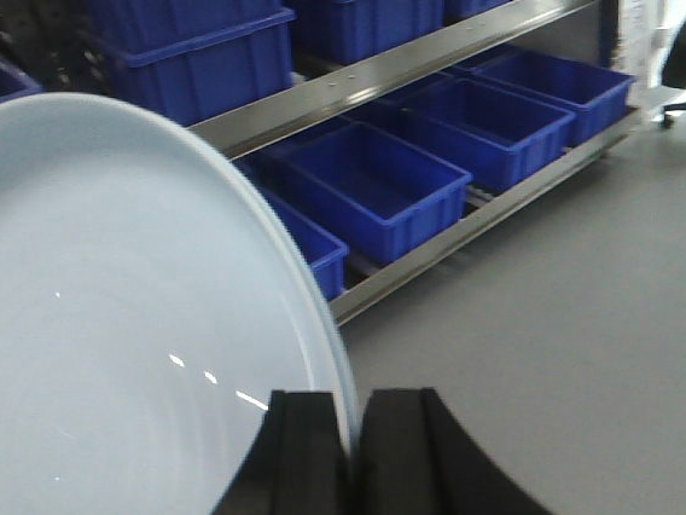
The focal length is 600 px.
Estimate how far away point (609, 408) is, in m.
1.41
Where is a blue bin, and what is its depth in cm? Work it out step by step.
Position in the image: (510, 132)
Opposite edges: (406, 108), (553, 159)
Span in the image = √((553 - 406)² + (159 - 108)²) = 156 px
True span ≈ 51.1 cm
Depth = focal length · true span / span in the image = 600 · 51.1 / 156 = 196.5 cm
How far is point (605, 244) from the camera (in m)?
1.98
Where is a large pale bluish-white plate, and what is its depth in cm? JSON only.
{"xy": [141, 301], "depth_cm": 19.4}
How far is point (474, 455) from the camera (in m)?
0.09
